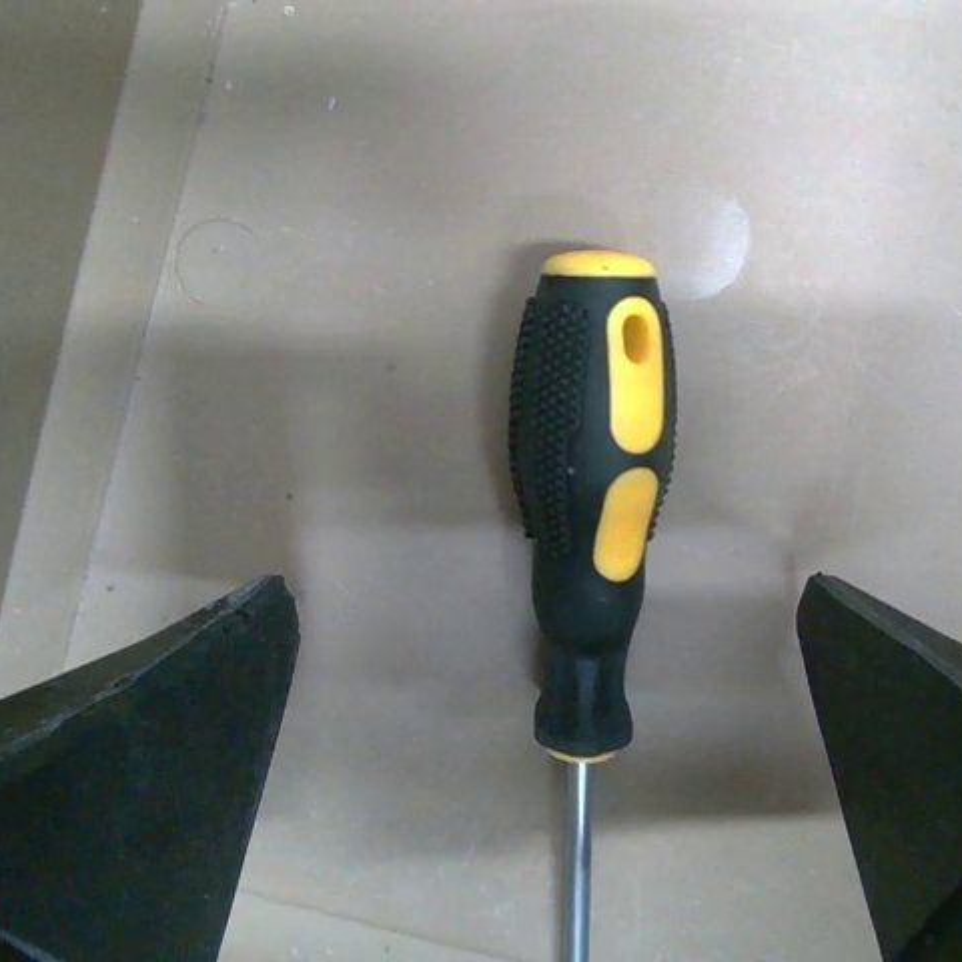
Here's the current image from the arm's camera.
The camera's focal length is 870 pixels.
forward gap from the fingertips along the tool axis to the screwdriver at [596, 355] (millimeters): 17
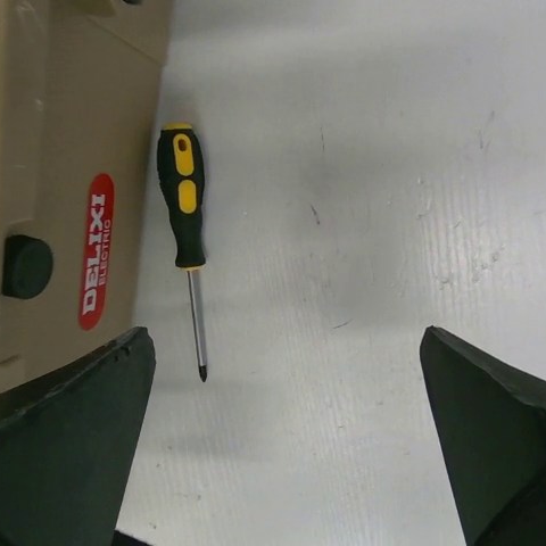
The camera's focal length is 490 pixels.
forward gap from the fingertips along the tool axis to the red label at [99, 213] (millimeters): 94
